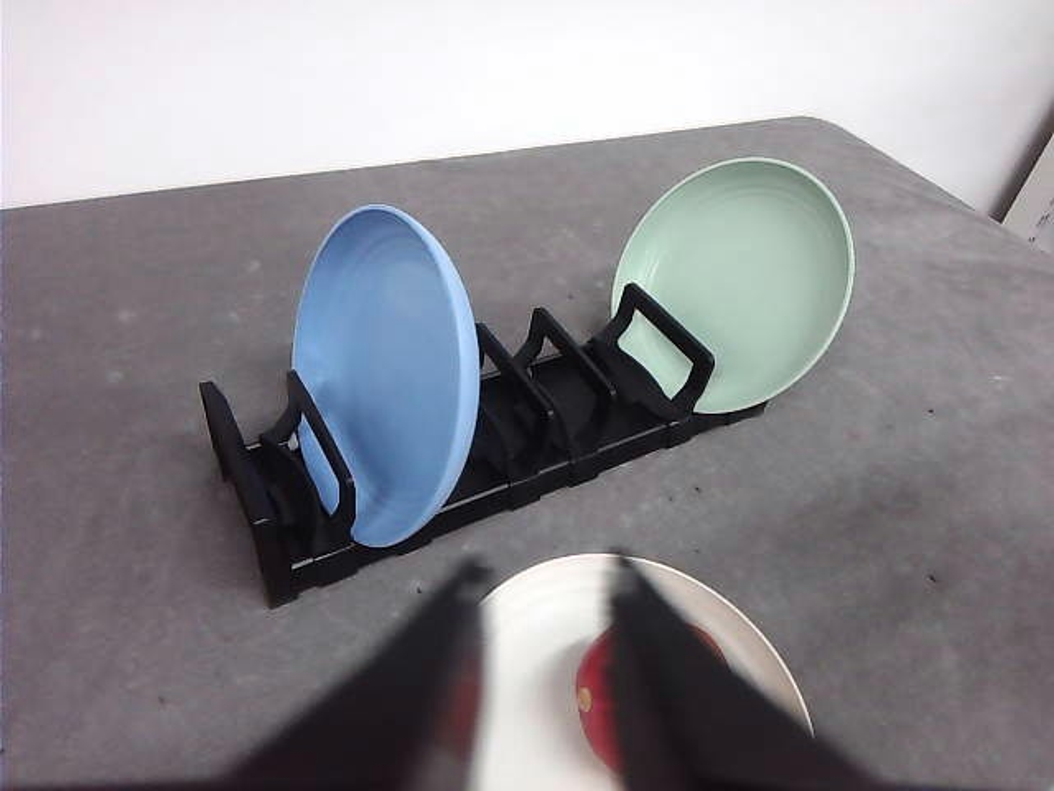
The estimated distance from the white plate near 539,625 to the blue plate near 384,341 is 20 cm.
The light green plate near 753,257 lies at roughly 59 cm from the camera.
